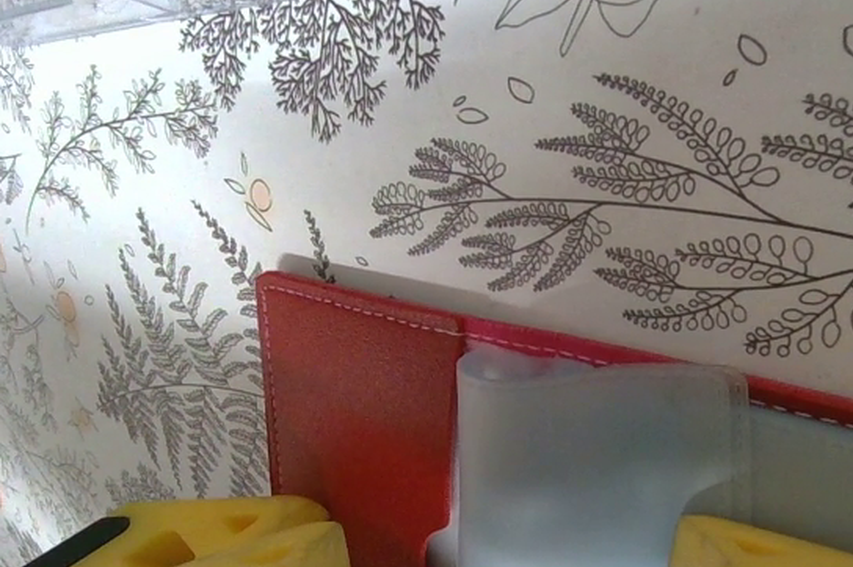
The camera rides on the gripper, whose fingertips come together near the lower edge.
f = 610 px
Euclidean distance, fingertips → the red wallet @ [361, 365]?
about 5.0 cm
